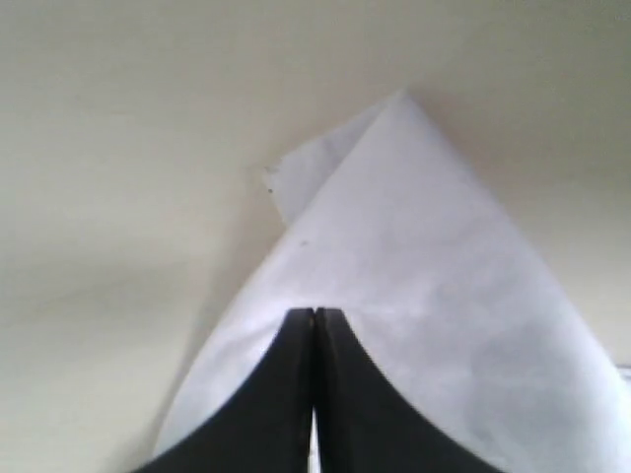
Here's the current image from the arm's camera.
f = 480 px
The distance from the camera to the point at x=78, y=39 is 0.152 meters.
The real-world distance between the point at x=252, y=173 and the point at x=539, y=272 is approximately 0.093 meters.
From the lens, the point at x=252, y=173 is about 0.152 meters away.
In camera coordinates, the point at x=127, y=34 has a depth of 0.150 meters.
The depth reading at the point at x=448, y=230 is 0.149 meters.
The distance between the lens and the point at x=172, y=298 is 0.162 meters.
